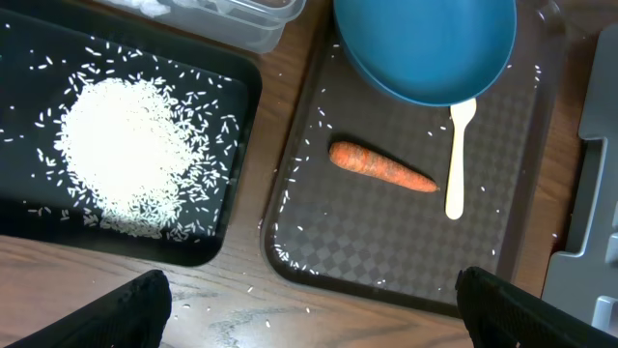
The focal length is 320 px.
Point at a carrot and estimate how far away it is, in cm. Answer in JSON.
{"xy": [352, 158], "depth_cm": 30.9}
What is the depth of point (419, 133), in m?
0.35
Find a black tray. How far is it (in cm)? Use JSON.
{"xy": [50, 28], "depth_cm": 27.5}
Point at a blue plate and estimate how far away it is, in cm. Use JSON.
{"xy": [428, 47], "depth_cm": 35.5}
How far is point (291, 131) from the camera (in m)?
0.32
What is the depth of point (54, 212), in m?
0.27
